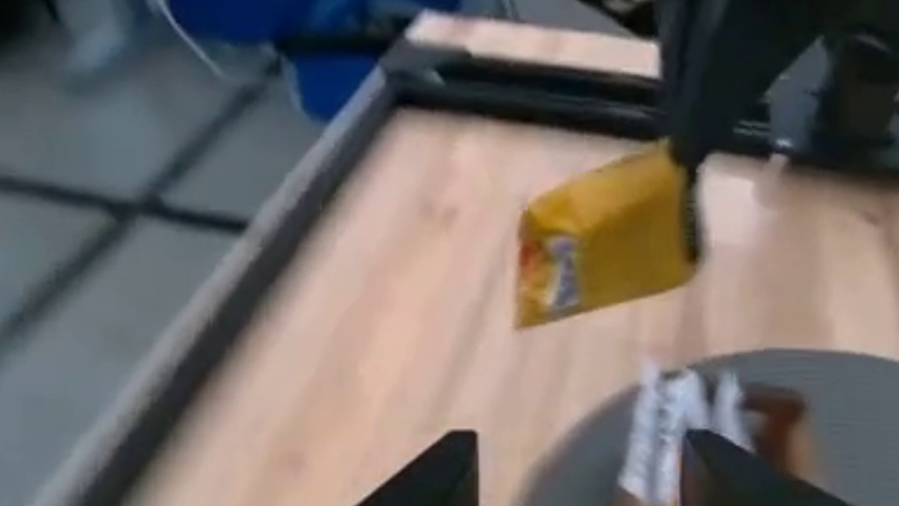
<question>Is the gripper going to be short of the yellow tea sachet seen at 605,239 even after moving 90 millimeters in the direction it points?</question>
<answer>yes</answer>
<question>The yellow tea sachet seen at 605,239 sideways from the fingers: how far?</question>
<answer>0.8 inches right, roughly.</answer>
